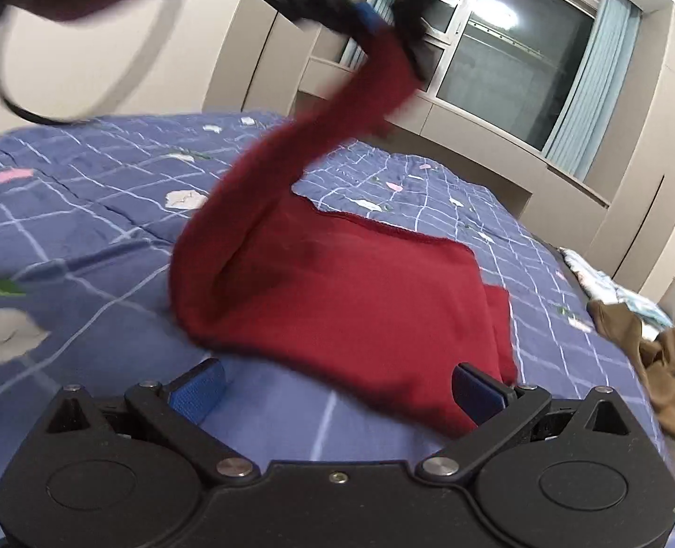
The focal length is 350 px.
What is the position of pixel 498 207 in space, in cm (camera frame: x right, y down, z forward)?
(53.7, -22.6, 107.8)

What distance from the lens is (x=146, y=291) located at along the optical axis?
0.631 ft

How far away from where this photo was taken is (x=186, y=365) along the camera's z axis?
0.155 m

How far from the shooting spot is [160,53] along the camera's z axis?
4.206 ft

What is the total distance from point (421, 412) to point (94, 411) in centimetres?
14.9

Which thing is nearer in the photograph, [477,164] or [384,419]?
[384,419]

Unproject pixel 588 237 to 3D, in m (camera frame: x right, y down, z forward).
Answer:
(1.428, -0.216, 1.626)

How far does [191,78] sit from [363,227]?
1.794m

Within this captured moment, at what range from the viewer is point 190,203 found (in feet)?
1.021

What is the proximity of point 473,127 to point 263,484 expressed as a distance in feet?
6.115

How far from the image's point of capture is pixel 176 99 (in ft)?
5.195

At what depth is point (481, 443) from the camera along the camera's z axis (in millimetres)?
62

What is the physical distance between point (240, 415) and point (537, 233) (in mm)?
1961

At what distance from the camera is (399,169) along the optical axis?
1056 millimetres

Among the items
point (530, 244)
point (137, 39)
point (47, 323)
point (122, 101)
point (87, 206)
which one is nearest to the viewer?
point (47, 323)

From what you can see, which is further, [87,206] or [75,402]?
[87,206]

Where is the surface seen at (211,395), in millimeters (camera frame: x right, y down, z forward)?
(-47, 46, 121)

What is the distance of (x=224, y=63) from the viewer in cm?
171.5

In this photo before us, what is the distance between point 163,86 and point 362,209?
5.146 feet

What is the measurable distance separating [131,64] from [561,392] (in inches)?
69.64

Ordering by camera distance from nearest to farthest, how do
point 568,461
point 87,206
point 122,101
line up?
1. point 568,461
2. point 87,206
3. point 122,101

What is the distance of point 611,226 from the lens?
156.1cm

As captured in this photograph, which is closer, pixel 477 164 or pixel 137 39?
pixel 137 39
